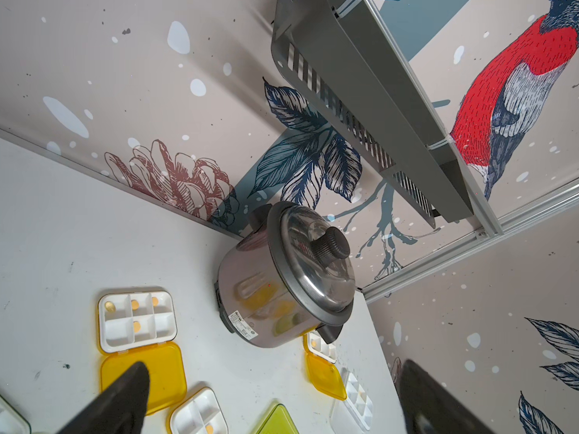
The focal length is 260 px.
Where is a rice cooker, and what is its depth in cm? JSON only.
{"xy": [285, 286], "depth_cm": 34.8}
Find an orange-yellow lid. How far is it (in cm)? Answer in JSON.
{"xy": [161, 359], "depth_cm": 34.8}
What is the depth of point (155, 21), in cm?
32.1
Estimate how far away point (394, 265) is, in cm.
85.5
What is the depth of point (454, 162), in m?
0.47
